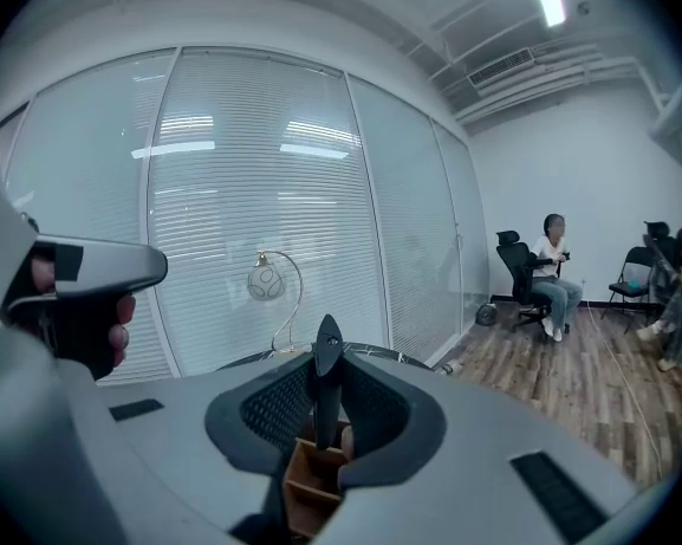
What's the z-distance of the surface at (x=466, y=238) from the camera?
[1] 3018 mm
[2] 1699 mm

2

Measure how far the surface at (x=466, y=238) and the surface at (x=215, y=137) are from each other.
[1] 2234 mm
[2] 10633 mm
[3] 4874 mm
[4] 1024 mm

1

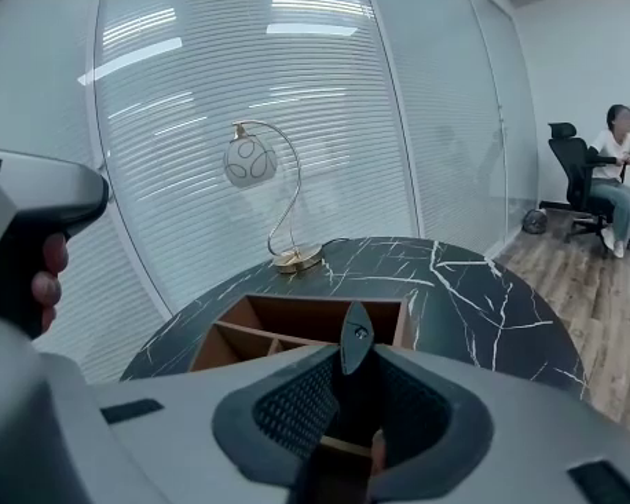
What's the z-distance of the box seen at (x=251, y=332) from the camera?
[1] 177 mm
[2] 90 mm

1

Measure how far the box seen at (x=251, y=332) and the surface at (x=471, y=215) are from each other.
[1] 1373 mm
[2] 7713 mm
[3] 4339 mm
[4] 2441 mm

1

